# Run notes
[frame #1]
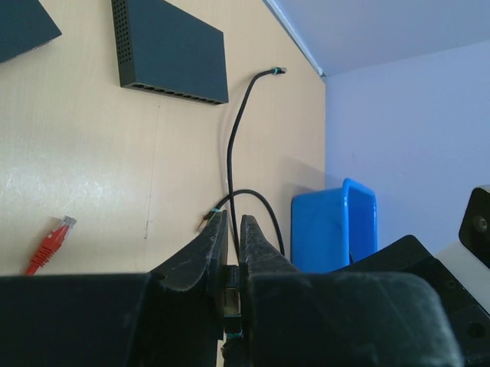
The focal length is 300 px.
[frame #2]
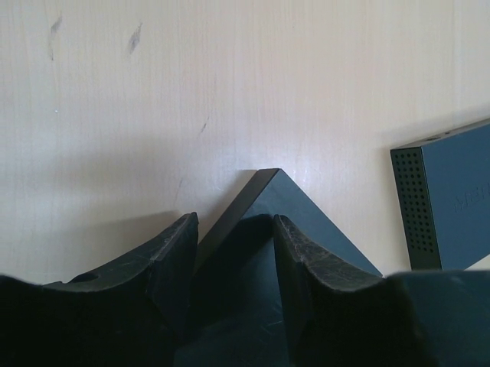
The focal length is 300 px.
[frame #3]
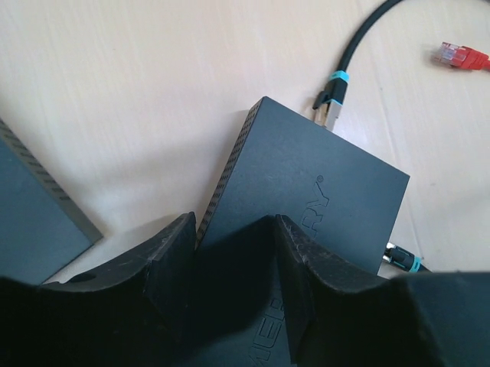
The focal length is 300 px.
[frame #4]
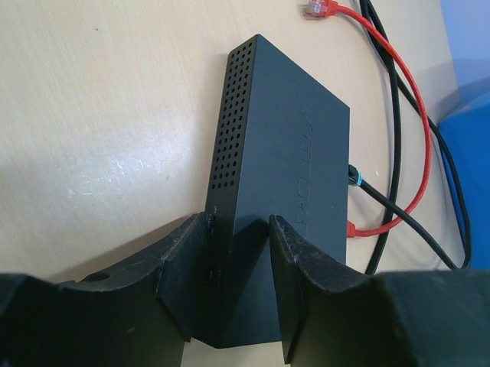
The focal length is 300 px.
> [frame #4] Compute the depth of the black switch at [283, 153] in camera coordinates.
Approx. 161 mm.
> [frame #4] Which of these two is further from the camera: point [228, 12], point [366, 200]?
Point [366, 200].
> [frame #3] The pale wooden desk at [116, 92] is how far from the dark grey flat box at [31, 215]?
Approx. 73 mm.
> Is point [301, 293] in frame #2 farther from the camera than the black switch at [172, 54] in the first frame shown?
No.
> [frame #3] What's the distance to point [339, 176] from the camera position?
Approx. 151 mm.
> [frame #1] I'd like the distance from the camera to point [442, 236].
Approx. 706 mm.
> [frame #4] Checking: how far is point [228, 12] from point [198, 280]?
Approx. 155 mm.
